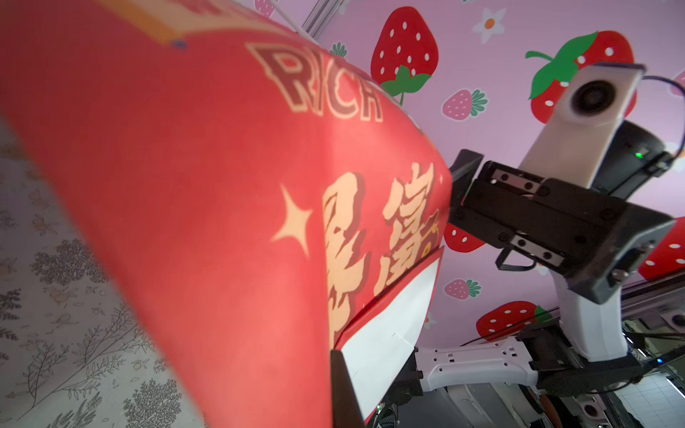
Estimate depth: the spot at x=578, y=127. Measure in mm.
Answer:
181 mm.
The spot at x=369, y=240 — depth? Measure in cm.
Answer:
11.2 cm.
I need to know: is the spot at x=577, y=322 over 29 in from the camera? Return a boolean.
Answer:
False
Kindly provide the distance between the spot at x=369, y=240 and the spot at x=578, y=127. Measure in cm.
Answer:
19.7 cm.
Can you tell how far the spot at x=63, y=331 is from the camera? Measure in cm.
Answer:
27.3 cm.
